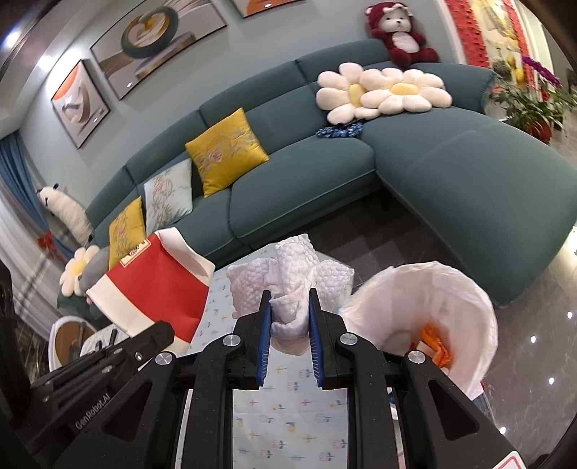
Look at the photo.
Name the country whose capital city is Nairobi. Nairobi is the capital of Kenya.
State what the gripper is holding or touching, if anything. The gripper is holding a crumpled white piece of tissue or paper towel.
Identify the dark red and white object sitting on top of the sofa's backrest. It is a teddy bear plush toy.
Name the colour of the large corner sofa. The sofa is dark teal green.
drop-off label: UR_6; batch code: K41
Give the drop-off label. UR_6
In this picture, how far from the camera is point [350, 113]? (Unit: cm) Write numbers in words. One hundred ten centimetres.
Which would the camera see as farther away: the teal corner sofa at [324, 173] or the crumpled white paper towel at [288, 284]? The teal corner sofa.
